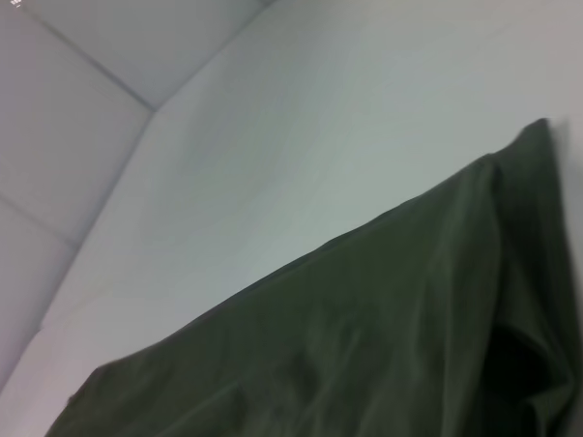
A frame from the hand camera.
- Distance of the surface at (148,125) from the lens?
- Roughly 135.8 cm.
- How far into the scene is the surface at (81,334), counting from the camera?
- 79.9 cm from the camera.
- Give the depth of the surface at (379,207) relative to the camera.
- Around 43.2 cm.
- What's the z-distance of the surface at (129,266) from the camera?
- 83.0 cm from the camera.
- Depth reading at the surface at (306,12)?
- Looks like 93.5 cm.
